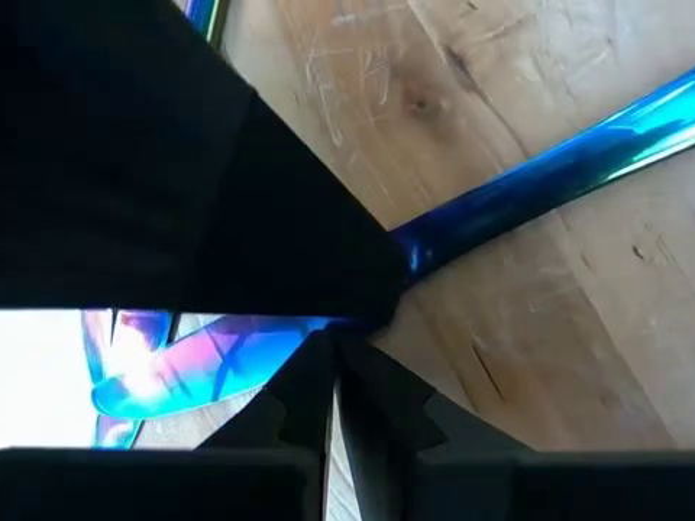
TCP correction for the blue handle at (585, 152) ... 1.3 in to the right; 1.9 in up
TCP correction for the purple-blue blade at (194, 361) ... 1.4 in to the left; 0.2 in down
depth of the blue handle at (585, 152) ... 2.8 in
